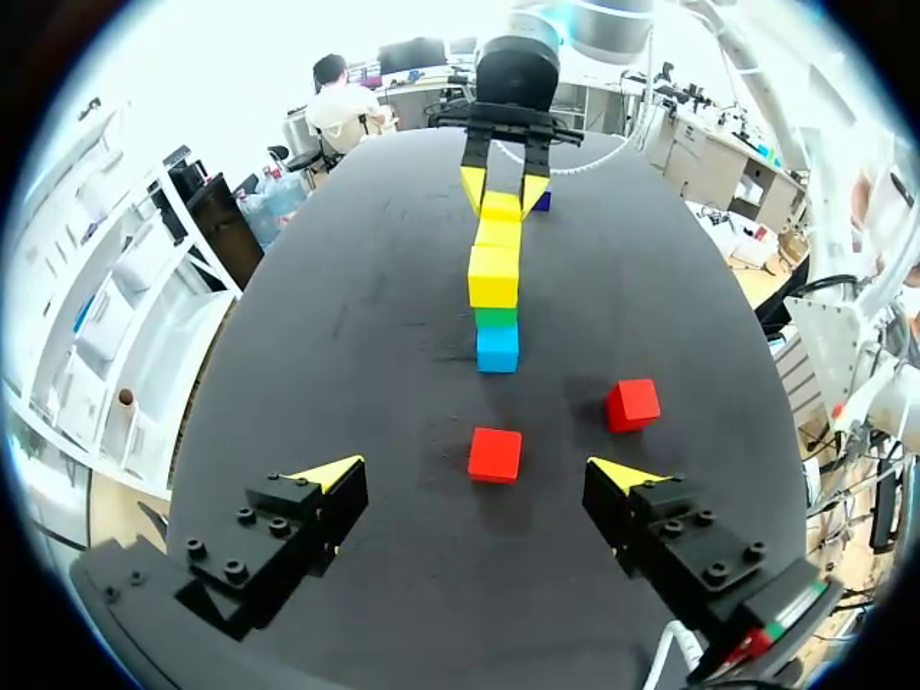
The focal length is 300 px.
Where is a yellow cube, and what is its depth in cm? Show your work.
Position in the image: (490, 276)
Edge pixels: (493, 247), (493, 306)
Apparent span = 306 - 247 = 59 px
Actual span ≈ 3.8 cm
Distance from the camera = focal length × actual span / apparent span = 300 × 3.8 / 59 = 19.3 cm
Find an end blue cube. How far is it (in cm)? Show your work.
Position in the image: (496, 341)
Edge pixels: (498, 327), (498, 373)
Apparent span = 373 - 327 = 46 px
Actual span ≈ 3.6 cm
Distance from the camera = focal length × actual span / apparent span = 300 × 3.6 / 46 = 23.5 cm
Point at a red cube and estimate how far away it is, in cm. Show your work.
Position in the image: (496, 449)
Edge pixels: (470, 452), (517, 458)
Apparent span = √((517 - 470)² + (458 - 452)²) = 47 px
Actual span ≈ 2.9 cm
Distance from the camera = focal length × actual span / apparent span = 300 × 2.9 / 47 = 18.5 cm
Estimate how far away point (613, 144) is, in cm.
54.0
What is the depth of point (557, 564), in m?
0.161
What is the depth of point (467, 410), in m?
0.227
